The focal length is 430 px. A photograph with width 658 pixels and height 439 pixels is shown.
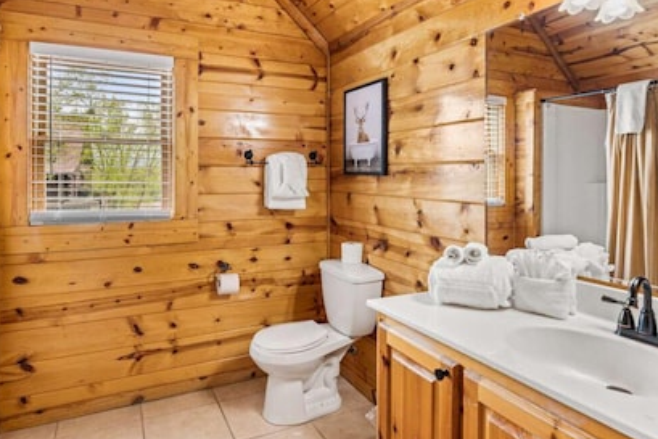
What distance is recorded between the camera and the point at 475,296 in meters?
1.57

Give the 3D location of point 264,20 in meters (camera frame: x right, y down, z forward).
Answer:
(-0.42, -1.30, 2.68)

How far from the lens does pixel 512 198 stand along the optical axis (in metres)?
1.77

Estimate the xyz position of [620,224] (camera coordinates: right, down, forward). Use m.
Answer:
(0.96, 0.01, 1.47)

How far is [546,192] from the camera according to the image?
1687mm

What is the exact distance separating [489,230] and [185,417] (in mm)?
1889

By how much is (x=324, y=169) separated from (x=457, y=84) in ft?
4.11

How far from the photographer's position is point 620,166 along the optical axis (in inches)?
56.5

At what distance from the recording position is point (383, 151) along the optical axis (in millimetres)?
2428

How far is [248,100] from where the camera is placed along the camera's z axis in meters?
2.68

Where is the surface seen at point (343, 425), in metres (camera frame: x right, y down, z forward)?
(0.07, 1.07, 2.41)

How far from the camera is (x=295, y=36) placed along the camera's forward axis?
2789mm

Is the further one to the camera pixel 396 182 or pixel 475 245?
pixel 396 182

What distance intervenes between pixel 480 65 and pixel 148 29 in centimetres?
182

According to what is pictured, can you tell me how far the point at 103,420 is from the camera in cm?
241

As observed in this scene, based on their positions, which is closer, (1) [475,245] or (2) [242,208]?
(1) [475,245]

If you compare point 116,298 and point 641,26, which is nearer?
point 641,26

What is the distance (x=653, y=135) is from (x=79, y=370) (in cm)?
282

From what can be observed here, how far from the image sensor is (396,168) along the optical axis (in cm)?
237

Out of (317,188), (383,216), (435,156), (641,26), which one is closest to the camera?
(641,26)

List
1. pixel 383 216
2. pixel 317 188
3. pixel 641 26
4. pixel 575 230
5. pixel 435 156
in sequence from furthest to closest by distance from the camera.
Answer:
pixel 317 188 → pixel 383 216 → pixel 435 156 → pixel 575 230 → pixel 641 26

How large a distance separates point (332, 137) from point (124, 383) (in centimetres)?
196

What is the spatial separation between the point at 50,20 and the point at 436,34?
2.01 m
